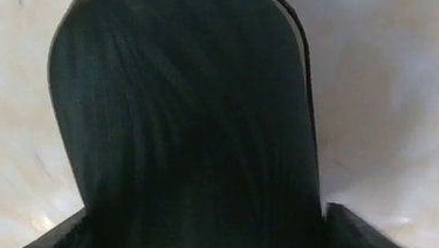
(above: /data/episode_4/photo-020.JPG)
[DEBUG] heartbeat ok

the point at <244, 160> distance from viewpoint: 12.4 centimetres
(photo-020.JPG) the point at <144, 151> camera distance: 12.2 centimetres
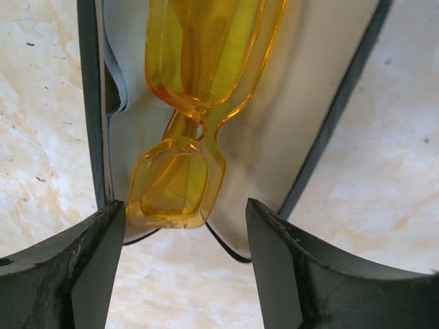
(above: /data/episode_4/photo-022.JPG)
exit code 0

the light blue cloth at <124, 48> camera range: 11.2 centimetres
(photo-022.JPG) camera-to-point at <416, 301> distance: 4.6 centimetres
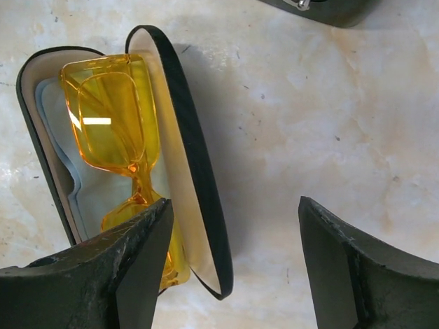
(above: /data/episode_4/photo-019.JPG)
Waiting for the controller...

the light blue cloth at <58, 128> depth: 17.0 centimetres
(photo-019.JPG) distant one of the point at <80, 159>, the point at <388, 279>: The point at <80, 159>
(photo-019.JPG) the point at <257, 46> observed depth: 18.4 centimetres
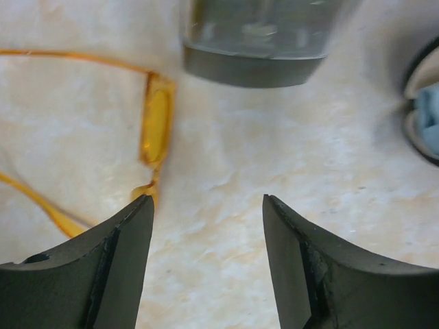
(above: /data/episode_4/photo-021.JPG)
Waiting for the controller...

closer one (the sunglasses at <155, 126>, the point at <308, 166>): The sunglasses at <155, 126>
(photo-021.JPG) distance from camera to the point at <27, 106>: 22.9 centimetres
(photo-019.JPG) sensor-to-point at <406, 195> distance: 19.0 centimetres
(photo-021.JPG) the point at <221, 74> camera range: 20.9 centimetres
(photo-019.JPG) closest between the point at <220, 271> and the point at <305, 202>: The point at <305, 202>
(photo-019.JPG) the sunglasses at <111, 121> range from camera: 16.7 centimetres
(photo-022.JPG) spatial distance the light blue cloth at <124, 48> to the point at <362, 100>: 11.7 centimetres
